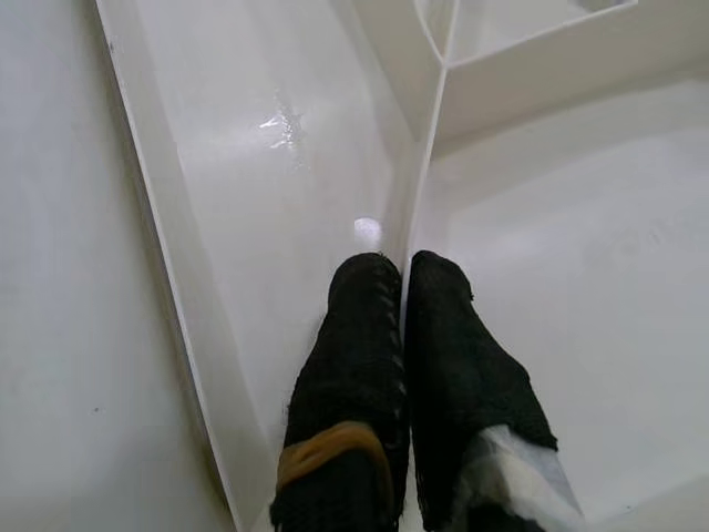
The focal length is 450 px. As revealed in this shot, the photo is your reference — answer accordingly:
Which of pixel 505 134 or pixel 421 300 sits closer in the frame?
pixel 421 300

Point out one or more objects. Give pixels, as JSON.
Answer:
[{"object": "underside", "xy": [428, 154]}]

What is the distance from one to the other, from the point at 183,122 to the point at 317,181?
4.5 centimetres

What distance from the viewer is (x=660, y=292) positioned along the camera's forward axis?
11.4 centimetres

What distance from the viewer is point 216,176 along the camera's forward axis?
0.417ft

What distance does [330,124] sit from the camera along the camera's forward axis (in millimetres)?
130

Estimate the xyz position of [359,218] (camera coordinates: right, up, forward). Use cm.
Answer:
(0.1, 1.1, 12.1)

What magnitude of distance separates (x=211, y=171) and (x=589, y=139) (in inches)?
4.34

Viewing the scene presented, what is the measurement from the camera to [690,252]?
4.58 inches

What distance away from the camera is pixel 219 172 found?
0.417ft

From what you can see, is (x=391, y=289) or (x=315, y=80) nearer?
(x=391, y=289)

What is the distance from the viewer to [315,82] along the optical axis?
134 mm

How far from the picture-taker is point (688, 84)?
0.436 ft

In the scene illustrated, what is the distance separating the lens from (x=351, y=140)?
5.03 inches

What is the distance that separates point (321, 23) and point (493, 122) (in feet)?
0.208

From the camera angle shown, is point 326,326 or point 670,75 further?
point 670,75

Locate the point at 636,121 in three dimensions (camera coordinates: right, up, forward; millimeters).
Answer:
(83, 41, 131)

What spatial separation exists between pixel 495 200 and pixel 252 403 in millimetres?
82
